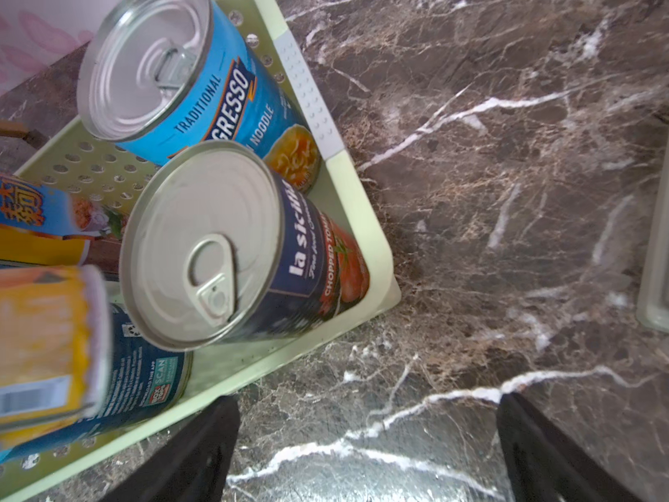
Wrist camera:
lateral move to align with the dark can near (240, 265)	1.7 in left
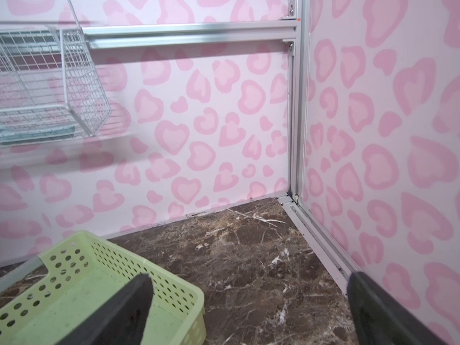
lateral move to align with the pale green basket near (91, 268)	11.8 in left
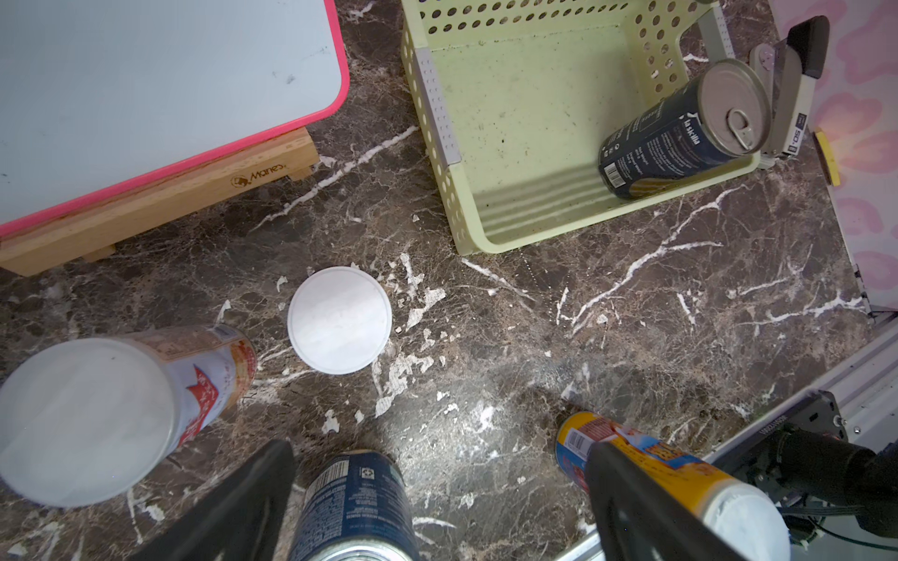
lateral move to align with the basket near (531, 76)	3.9 in right
